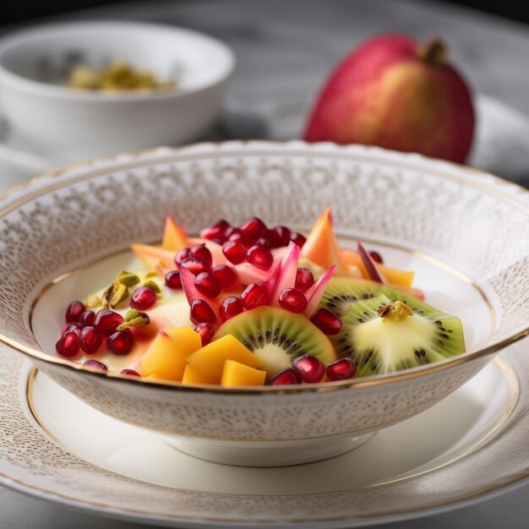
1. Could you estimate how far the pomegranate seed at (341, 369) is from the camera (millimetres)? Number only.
449
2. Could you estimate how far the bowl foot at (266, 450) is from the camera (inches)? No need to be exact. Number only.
18
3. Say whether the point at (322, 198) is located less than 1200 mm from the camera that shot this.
Yes.
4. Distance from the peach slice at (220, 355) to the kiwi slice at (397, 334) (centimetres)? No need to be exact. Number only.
7
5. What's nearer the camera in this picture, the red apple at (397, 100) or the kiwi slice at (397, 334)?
kiwi slice
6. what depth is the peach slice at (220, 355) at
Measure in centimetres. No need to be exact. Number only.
44
